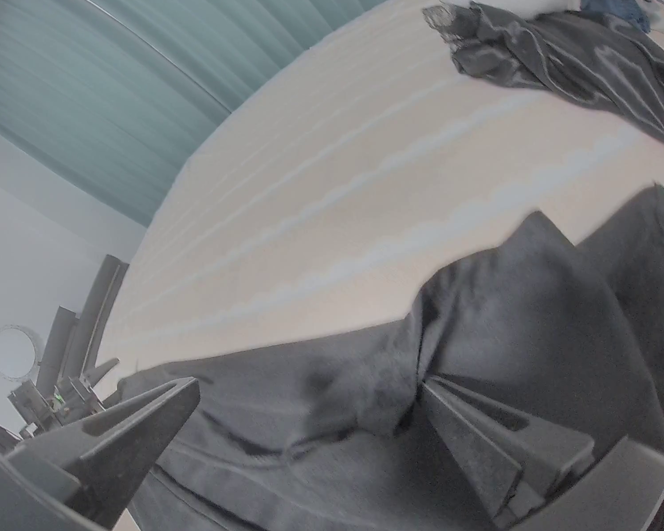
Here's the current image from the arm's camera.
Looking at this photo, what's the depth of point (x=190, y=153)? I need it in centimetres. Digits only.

140.6

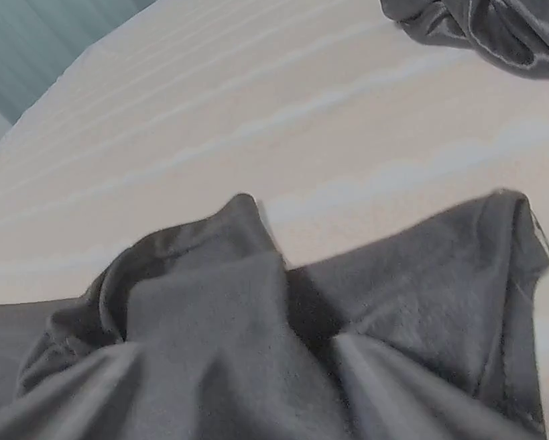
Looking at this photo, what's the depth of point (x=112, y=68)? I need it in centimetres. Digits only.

61.6

